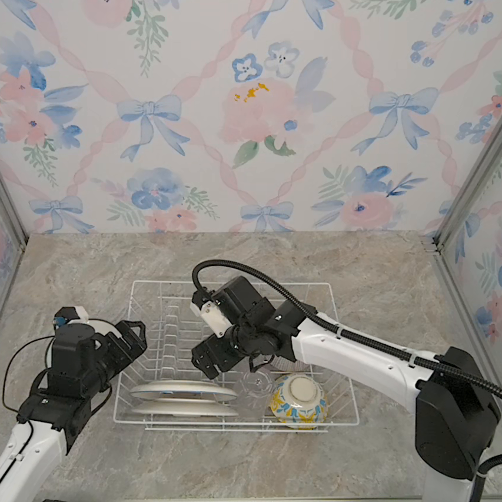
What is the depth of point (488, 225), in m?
1.074
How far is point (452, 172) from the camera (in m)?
1.094
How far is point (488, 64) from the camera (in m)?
0.886
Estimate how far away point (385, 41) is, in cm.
86.4
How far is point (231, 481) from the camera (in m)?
0.833
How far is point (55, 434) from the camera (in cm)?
55.7
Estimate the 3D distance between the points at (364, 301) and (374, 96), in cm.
47.5
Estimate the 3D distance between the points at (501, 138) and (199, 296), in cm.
77.9
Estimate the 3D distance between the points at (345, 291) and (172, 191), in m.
0.514
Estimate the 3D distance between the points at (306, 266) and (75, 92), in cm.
69.4
